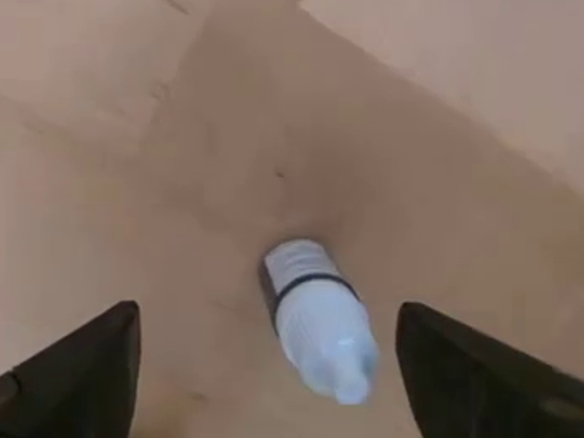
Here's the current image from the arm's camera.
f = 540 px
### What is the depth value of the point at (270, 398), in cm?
About 14.6 centimetres from the camera.

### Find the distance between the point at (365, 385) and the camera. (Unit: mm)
It's 99 millimetres away.

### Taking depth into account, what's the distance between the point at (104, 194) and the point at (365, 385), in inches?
I get 2.8 inches.

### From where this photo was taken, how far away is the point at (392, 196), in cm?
Close to 13.4 centimetres.

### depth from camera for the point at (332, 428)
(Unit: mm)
153 millimetres.

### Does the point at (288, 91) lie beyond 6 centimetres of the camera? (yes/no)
yes

